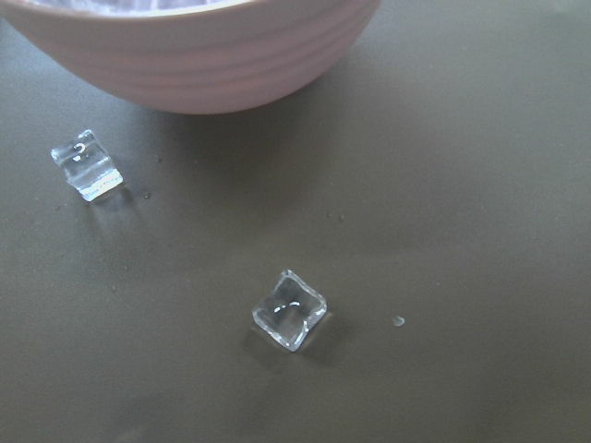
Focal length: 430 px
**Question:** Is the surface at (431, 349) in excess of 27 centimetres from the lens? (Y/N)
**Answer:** N

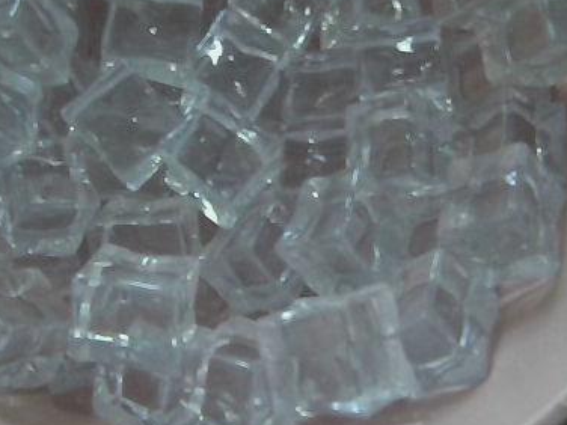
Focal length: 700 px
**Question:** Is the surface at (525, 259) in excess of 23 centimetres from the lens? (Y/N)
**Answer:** N

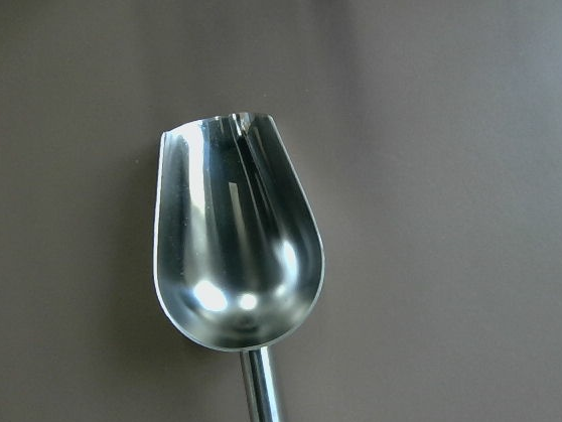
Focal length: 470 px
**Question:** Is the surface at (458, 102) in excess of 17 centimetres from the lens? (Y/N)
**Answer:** Y

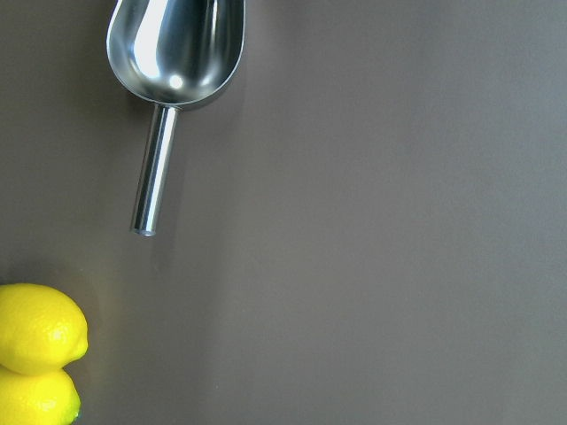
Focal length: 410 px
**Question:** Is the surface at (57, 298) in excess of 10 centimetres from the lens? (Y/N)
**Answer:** Y

